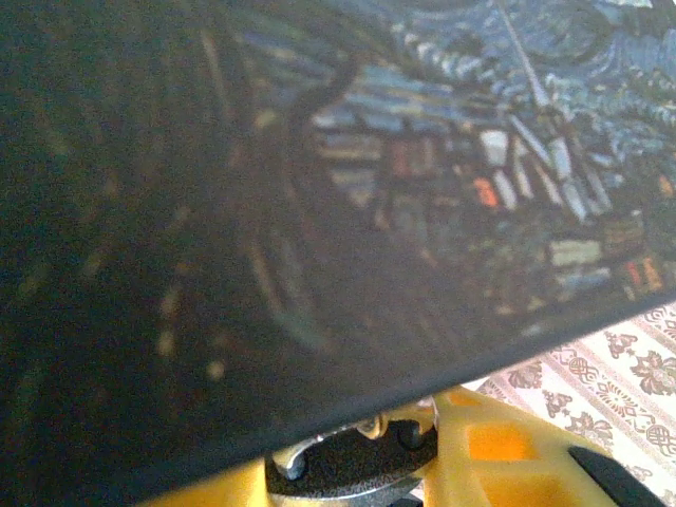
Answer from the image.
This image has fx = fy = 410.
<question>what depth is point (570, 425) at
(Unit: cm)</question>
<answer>It's about 65.8 centimetres away.</answer>
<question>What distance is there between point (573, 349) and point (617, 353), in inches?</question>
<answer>It comes to 2.5 inches.</answer>
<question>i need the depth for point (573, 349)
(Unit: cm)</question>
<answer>Roughly 68.6 centimetres from the viewpoint.</answer>
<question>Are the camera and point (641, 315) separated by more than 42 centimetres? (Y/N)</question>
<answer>Y</answer>
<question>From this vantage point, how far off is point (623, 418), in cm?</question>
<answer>It's about 62.1 centimetres away.</answer>
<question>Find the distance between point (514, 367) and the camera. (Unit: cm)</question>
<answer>Maybe 72.8 centimetres.</answer>
